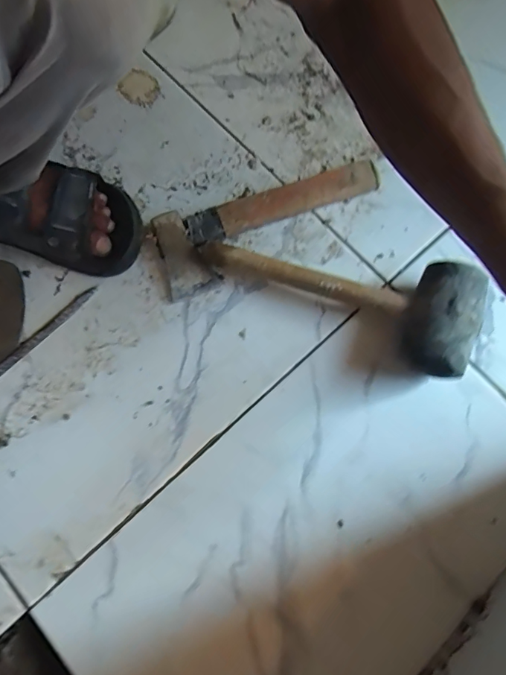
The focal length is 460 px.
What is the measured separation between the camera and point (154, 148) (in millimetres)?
584

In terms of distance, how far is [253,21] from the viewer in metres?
0.625

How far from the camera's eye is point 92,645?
439 mm

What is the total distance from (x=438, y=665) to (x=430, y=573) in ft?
0.247

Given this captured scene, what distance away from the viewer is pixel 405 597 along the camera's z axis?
449mm

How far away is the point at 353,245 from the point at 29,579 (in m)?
0.489

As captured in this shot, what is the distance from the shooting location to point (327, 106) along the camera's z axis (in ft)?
1.942

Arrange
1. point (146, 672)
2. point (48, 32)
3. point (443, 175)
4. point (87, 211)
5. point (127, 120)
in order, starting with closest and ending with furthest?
point (48, 32) → point (443, 175) → point (146, 672) → point (87, 211) → point (127, 120)

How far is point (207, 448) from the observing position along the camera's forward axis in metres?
0.486

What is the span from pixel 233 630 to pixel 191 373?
25.2cm

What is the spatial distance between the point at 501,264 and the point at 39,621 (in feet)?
1.662

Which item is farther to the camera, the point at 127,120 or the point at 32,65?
the point at 127,120

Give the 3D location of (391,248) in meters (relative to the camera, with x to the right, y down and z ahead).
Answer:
(0.159, -0.103, 0.535)

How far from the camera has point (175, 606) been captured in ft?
1.462

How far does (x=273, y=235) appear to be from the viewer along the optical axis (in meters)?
0.544

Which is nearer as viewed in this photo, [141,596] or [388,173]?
[141,596]

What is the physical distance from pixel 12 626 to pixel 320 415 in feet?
1.222

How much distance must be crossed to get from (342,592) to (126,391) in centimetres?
29.8

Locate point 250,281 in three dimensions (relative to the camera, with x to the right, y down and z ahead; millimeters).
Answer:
(-3, -64, 524)

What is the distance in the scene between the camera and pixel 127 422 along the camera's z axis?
49.4cm

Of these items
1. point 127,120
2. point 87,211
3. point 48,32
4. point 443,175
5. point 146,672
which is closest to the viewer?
point 48,32

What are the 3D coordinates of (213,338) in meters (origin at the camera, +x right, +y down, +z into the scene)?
(-0.044, 0.001, 0.516)

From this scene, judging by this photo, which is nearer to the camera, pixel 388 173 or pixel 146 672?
pixel 146 672
